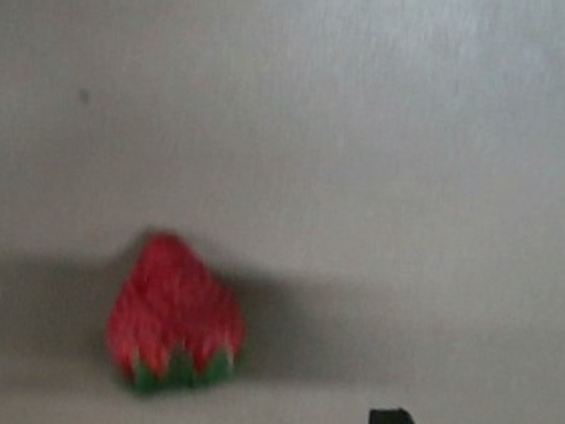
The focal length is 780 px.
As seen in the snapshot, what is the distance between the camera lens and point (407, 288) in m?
0.20

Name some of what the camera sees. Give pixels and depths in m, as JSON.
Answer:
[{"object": "strawberries", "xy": [175, 316], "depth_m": 0.182}]

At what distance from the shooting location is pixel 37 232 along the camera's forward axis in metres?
0.19

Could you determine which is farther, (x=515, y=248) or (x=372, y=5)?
(x=515, y=248)

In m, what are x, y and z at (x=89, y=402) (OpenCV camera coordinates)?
(-0.050, 0.049, 0.202)

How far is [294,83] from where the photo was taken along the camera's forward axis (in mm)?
183

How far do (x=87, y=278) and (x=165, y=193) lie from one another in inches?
1.16

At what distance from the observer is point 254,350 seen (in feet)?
0.67

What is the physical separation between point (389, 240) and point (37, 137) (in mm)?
89

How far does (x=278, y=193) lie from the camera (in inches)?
7.50

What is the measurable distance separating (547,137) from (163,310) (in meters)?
0.10

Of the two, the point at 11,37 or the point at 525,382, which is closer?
the point at 11,37

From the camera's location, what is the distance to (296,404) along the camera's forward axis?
208mm

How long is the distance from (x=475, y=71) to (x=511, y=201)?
3.4 cm

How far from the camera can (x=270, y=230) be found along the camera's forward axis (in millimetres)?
193

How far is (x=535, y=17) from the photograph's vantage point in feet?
0.61

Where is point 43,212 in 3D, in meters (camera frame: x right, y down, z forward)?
(-0.058, 0.000, 0.185)
